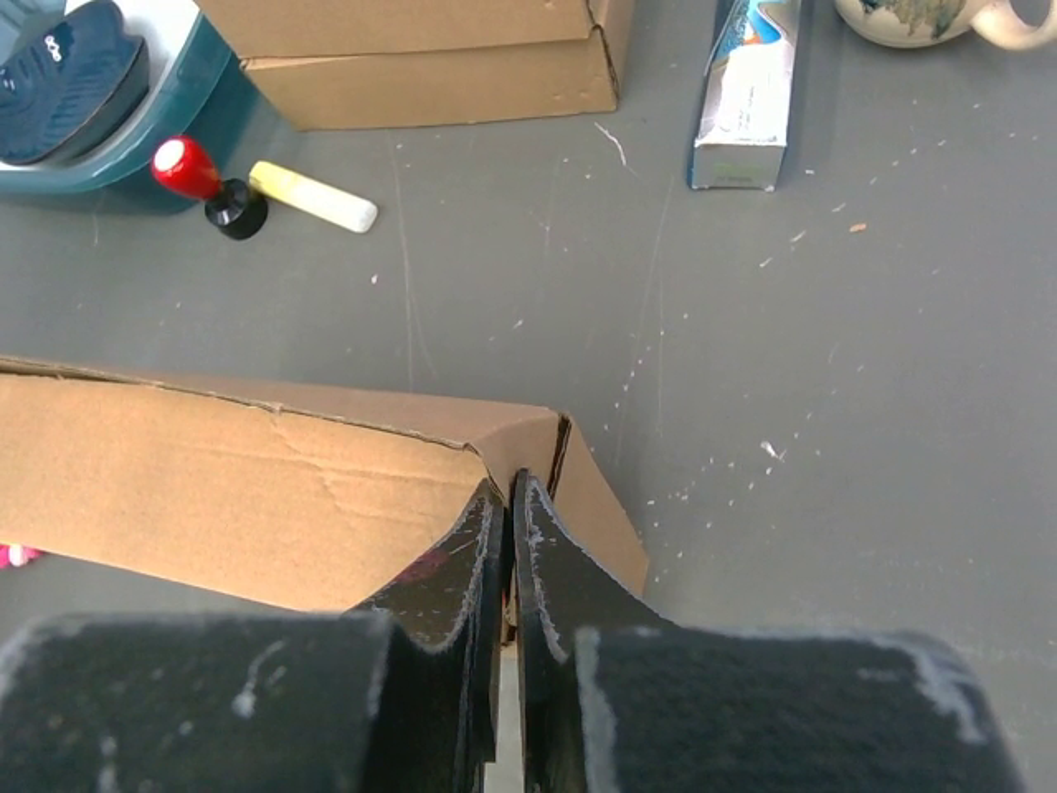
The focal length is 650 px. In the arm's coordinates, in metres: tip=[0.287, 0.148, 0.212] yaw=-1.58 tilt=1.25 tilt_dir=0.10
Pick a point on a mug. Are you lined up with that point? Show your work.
Mug: at (894, 23)
Where the gripper would land, going straight down: (512, 489)
Gap right in the image ≈ 0.159 m
Gap up in the image ≈ 0.271 m
Image right, in the arm's axes = (cos(yaw), sin(yaw)) = (cos(-1.58), sin(-1.58)) = (-0.009, -1.000)
Image up, in the arm's axes = (-sin(yaw), cos(yaw)) = (1.000, -0.009)
Move = gap right · image right + gap up · image up = 0.159 · (-0.009, -1.000) + 0.271 · (1.000, -0.009) = (0.270, -0.161) m
Target = tip + move = (0.287, 0.148) + (0.270, -0.161) = (0.557, -0.013) m
Distance to move = √(0.270² + (-0.161)²) = 0.314 m
Lined up (within 0.02 m)? 0.314 ≥ 0.02, so no
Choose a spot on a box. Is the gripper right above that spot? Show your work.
Box: at (291, 496)
Where the gripper would land, going straight down: (512, 489)
Gap right in the image ≈ -0.070 m
Gap up in the image ≈ 0.006 m
Image right, in the arm's axes = (cos(yaw), sin(yaw)) = (cos(-1.58), sin(-1.58)) = (-0.009, -1.000)
Image up, in the arm's axes = (-sin(yaw), cos(yaw)) = (1.000, -0.009)
Move = gap right · image right + gap up · image up = -0.070 · (-0.009, -1.000) + 0.006 · (1.000, -0.009) = (0.007, 0.070) m
Target = tip + move = (0.287, 0.148) + (0.007, 0.070) = (0.294, 0.218) m
Distance to move = √(0.007² + 0.070²) = 0.070 m
Lined up (within 0.02 m)? 0.070 ≥ 0.02, so no
